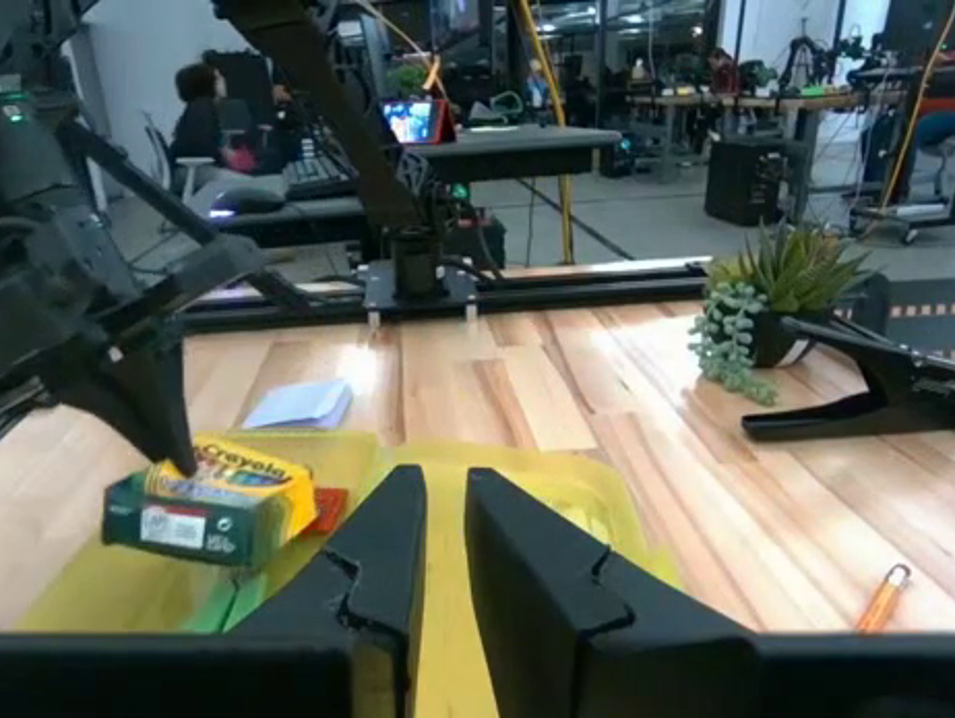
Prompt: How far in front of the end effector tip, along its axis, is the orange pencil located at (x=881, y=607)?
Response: About 182 millimetres along the axis.

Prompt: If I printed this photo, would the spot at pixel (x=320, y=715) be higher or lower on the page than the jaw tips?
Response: The spot at pixel (x=320, y=715) is lower in the photo.

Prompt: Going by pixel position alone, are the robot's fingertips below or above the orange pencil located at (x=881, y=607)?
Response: The robot's fingertips appear above the orange pencil located at (x=881, y=607) in the shot.

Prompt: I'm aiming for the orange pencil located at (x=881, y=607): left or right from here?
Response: Hmm, right.

